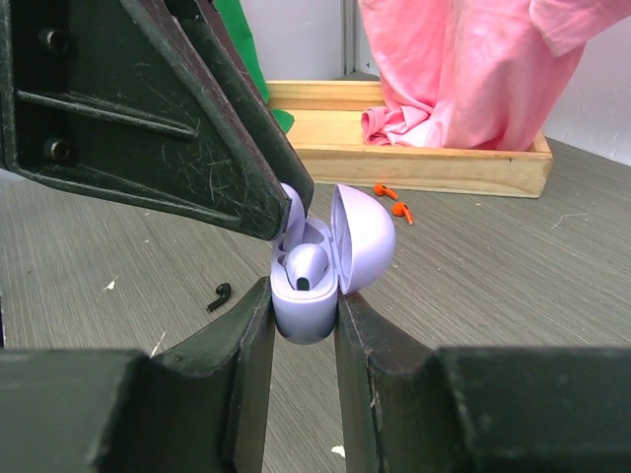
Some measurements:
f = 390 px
**Where along the depth axis is pixel (174,242), counting from the camera? Round it.**
17 inches

**Compute the norm of the vector from pixel (230,31) to pixel (608,56). Round it.**
20 inches

**Who is nearer to the camera, pixel (230,31) or pixel (608,56)?**
pixel (608,56)

